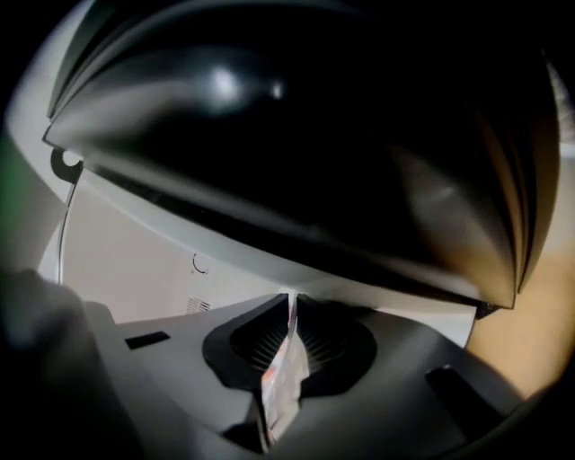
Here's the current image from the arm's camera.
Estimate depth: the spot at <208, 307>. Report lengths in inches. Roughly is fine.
Roughly 8 inches.
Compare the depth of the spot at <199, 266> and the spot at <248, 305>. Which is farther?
The spot at <199, 266>.
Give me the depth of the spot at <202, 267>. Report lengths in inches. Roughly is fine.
Roughly 9 inches.
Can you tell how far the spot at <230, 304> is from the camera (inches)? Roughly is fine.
Roughly 9 inches.
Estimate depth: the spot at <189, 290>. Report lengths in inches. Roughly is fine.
Roughly 8 inches.
